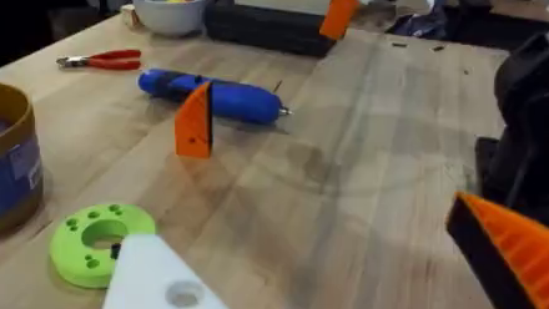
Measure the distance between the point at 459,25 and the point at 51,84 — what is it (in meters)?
1.469

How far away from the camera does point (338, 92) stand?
0.695 m

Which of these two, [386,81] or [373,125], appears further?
[386,81]

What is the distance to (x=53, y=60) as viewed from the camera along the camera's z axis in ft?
2.419

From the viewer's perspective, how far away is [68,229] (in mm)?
374

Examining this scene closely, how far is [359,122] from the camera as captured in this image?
2.028ft

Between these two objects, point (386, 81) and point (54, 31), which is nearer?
point (386, 81)

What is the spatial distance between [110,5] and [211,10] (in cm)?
269.3

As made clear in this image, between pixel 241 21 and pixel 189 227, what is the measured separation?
0.500m

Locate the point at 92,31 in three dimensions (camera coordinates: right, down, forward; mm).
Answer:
(-349, -236, 867)

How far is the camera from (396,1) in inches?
61.98

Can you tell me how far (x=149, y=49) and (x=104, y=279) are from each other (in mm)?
547

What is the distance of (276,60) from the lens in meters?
0.793

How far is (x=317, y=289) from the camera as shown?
36.8 centimetres

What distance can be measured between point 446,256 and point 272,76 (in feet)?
1.353

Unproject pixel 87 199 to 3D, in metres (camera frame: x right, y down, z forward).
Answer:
(-0.186, 0.045, 0.439)

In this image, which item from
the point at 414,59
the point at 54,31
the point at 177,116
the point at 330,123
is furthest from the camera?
the point at 54,31

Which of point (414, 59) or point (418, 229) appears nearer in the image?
point (418, 229)

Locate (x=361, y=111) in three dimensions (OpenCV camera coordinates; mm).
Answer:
(119, -59, 647)

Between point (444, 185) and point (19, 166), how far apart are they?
42.6cm

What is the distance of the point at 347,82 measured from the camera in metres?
0.729

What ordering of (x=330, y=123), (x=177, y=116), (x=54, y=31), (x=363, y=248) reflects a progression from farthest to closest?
1. (x=54, y=31)
2. (x=330, y=123)
3. (x=177, y=116)
4. (x=363, y=248)

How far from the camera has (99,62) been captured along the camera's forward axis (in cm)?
71.6
